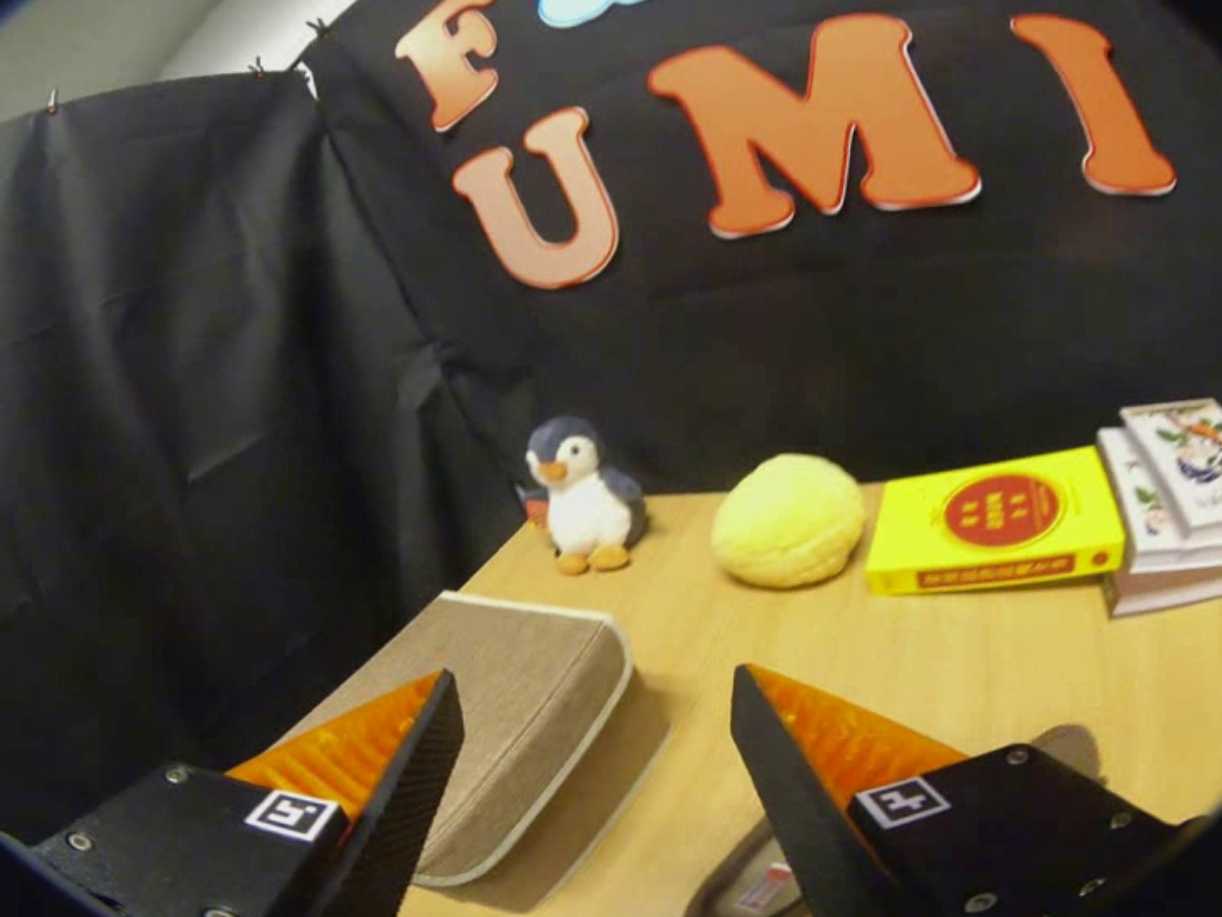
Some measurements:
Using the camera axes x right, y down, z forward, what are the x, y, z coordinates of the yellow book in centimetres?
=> (43.3, 8.0, 44.3)
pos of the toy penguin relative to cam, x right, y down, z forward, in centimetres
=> (0.4, 7.1, 71.7)
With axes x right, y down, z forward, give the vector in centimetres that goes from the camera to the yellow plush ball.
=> (20.3, 8.0, 54.1)
